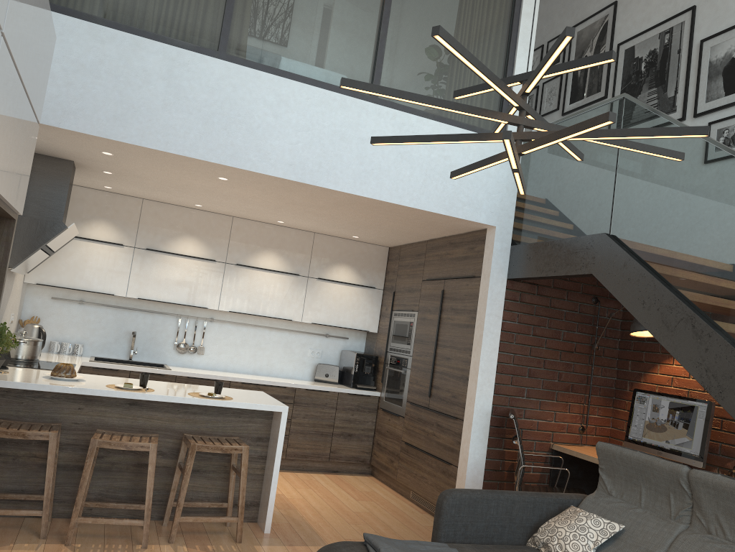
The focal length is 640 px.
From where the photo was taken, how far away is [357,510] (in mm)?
5149

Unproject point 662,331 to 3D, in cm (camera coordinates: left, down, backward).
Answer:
(-166, 31, -357)

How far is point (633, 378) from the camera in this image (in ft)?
17.3

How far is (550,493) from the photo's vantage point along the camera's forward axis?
3639 millimetres

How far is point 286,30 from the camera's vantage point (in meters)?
4.51

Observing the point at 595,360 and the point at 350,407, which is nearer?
the point at 595,360

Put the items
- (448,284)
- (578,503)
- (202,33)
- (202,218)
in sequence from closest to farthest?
(578,503) → (202,33) → (448,284) → (202,218)

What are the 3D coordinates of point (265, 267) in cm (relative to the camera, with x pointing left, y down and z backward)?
(104, -8, -646)

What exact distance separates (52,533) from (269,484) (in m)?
1.34

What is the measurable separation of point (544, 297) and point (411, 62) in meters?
2.15

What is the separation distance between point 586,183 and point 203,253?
3.64 metres

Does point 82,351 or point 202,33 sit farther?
point 82,351

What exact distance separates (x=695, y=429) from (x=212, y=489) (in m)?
3.39

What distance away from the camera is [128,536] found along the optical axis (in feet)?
12.7

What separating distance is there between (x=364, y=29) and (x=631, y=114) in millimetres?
2003

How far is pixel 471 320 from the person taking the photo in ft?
16.9

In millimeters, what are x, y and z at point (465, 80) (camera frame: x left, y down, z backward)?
(-778, -1548, -5055)

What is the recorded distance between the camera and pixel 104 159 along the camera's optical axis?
4.62 metres

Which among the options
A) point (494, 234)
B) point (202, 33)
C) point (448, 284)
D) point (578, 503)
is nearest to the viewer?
point (578, 503)

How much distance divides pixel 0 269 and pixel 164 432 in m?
2.00

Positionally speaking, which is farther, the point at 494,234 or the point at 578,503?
the point at 494,234

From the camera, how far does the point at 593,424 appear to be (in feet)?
17.5

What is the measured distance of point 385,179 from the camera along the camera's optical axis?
15.4 ft
